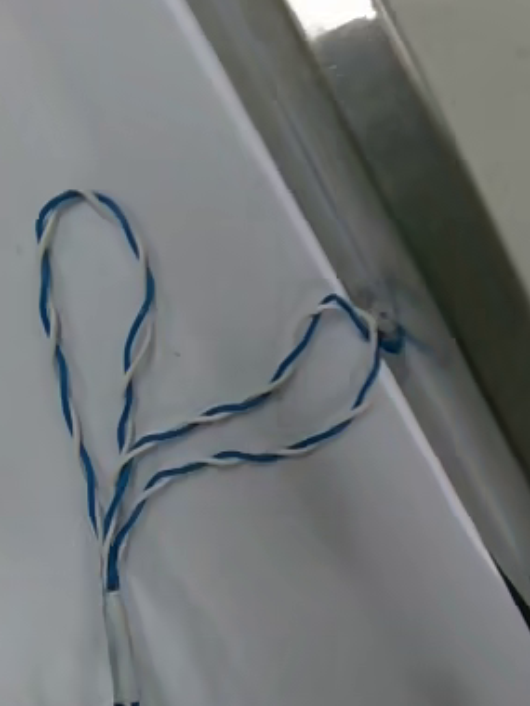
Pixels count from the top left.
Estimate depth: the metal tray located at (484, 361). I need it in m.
approximately 0.10 meters

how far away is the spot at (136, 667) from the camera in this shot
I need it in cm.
approximately 14 centimeters

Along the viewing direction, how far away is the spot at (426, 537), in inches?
approximately 5 inches

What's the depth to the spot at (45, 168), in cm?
approximately 13 centimeters

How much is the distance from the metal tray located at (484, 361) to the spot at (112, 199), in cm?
approximately 7 centimeters

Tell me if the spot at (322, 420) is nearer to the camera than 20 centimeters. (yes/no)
yes

